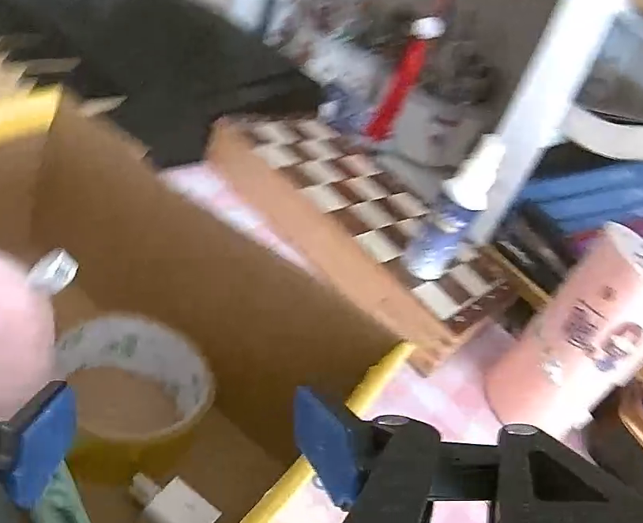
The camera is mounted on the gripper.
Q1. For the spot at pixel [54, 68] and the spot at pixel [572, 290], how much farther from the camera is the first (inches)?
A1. Depth difference is 5.2 inches.

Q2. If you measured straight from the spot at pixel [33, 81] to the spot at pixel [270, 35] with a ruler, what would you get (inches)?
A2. About 14.3 inches.

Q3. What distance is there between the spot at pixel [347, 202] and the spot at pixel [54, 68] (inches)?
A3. About 12.5 inches apart.

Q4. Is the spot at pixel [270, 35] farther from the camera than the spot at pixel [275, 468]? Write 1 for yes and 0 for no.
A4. 1

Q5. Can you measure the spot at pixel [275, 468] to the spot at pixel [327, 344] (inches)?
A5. Roughly 3.4 inches.

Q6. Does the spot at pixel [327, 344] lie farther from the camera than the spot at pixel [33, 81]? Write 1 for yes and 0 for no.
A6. 0

